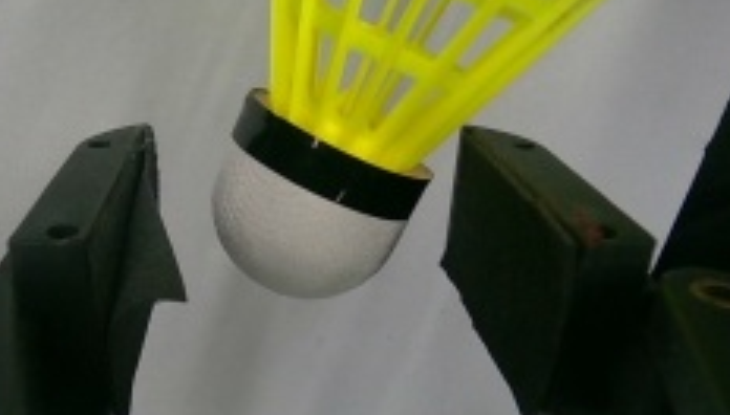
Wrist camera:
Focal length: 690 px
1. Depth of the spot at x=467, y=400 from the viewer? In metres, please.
0.169
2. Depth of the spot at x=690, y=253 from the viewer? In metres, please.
0.265
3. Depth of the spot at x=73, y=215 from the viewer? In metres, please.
0.072
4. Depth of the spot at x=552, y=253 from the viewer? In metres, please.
0.079
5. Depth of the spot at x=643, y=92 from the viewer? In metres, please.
0.168
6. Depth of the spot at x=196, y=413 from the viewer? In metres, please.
0.155
